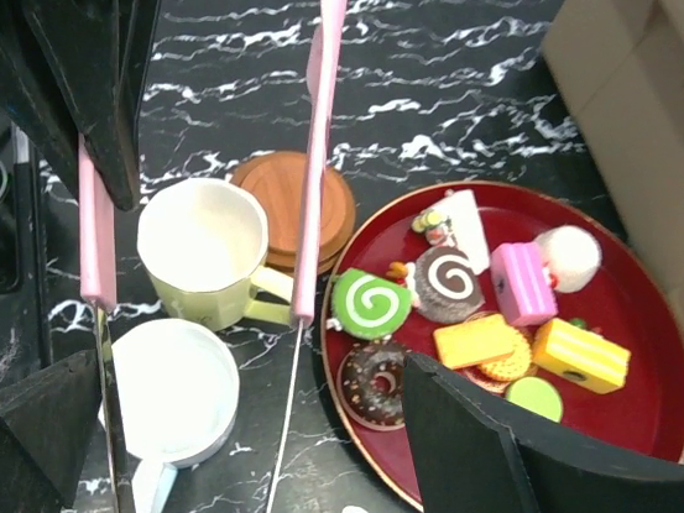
**If the centre marker had to be moved to sit on the pale yellow mug, should the marker go left or right?**
left

**Which side, left or right, should the arm veer to deliberately nudge the pale yellow mug?**
left

